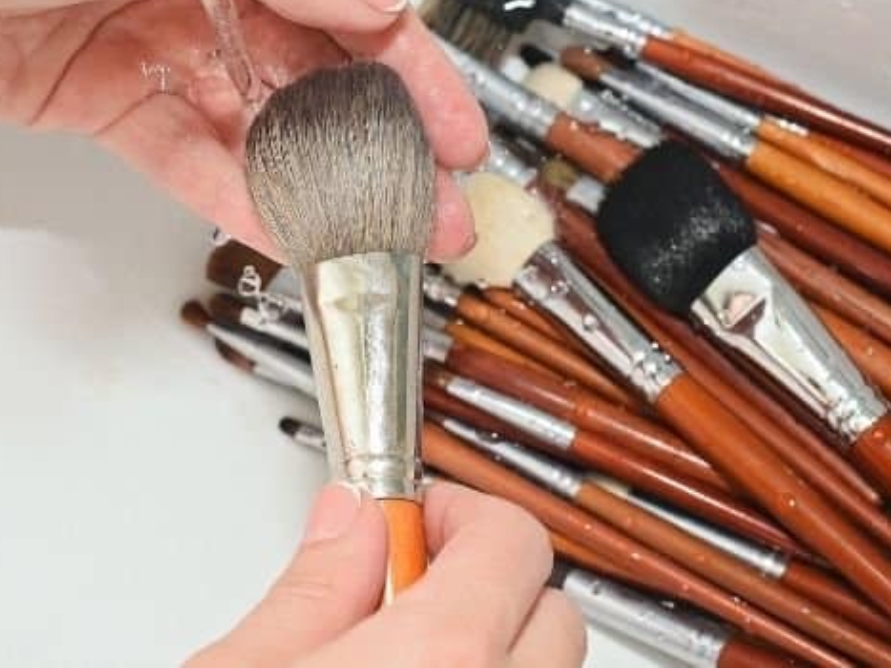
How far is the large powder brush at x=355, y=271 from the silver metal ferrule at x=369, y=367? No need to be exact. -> 2 centimetres
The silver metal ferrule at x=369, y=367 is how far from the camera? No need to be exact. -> 60 centimetres
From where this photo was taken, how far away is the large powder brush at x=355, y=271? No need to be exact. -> 60 centimetres
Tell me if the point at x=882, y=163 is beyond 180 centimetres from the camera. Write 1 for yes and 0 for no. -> 0
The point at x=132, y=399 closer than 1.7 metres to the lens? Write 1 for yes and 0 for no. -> 1
